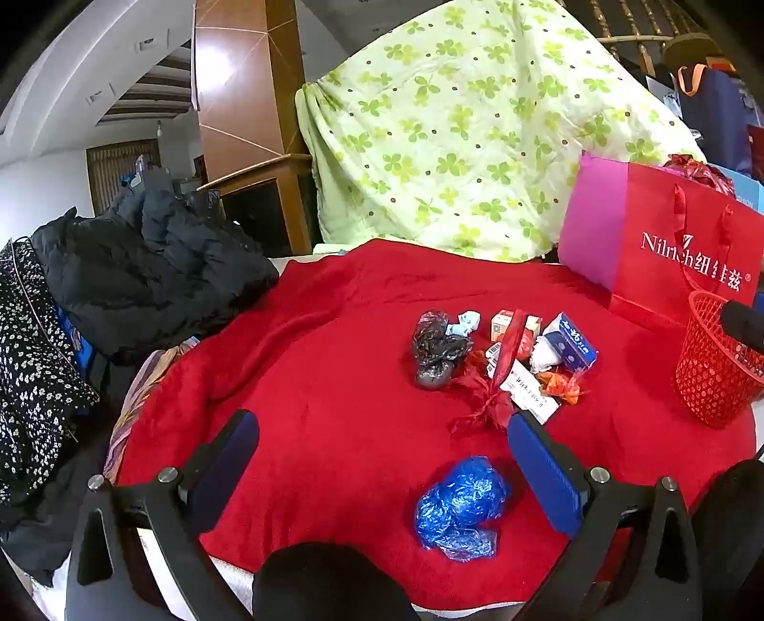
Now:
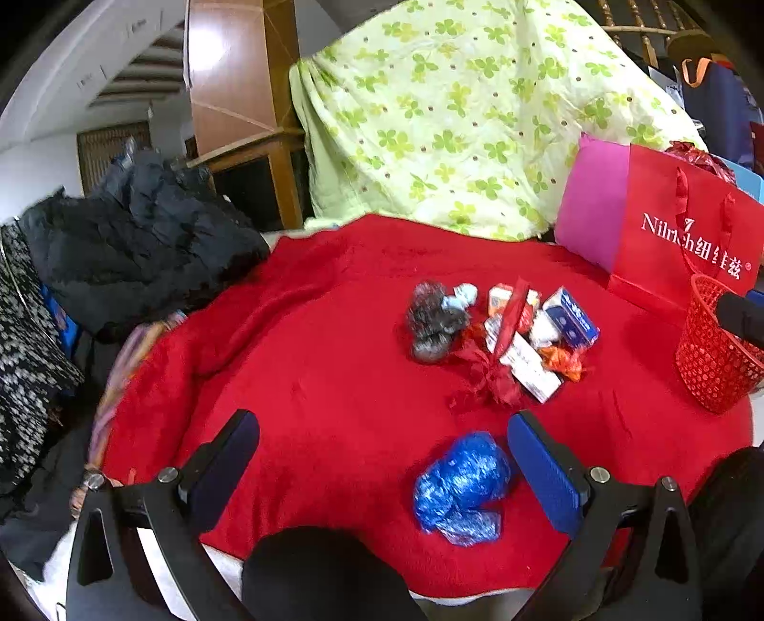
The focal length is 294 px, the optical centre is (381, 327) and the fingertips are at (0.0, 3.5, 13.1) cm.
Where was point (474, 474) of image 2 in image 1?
[471, 496]
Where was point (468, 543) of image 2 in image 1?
[466, 559]
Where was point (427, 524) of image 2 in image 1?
[427, 541]
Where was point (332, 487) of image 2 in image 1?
[338, 508]
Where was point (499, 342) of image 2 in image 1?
[498, 369]
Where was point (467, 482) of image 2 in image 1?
[464, 503]
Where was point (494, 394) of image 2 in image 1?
[493, 420]
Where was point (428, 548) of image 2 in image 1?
[428, 563]
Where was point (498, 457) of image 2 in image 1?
[494, 480]
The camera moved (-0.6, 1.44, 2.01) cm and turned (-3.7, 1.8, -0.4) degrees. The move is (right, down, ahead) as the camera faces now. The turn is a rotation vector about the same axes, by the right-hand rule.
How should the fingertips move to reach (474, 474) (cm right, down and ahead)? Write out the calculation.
In image 1: (471, 496)
Lens distortion: too large to triangulate
Depth ≈ 21.4 cm
Right of the camera ≈ 7.7 cm
Down from the camera ≈ 12.2 cm
From the fingertips = (right, down, depth) − fingertips = (7.7, 12.2, 21.4) − (0.0, 3.5, 13.1) = (7.7, 8.7, 8.3) cm
Between the fingers? no
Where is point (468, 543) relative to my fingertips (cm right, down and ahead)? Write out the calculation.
In image 1: (466, 559)
Lens distortion: too large to triangulate
Depth ≈ 20.0 cm
Right of the camera ≈ 7.7 cm
Down from the camera ≈ 19.1 cm
From the fingertips = (right, down, depth) − fingertips = (7.7, 19.1, 20.0) − (0.0, 3.5, 13.1) = (7.7, 15.6, 6.9) cm
Between the fingers? no
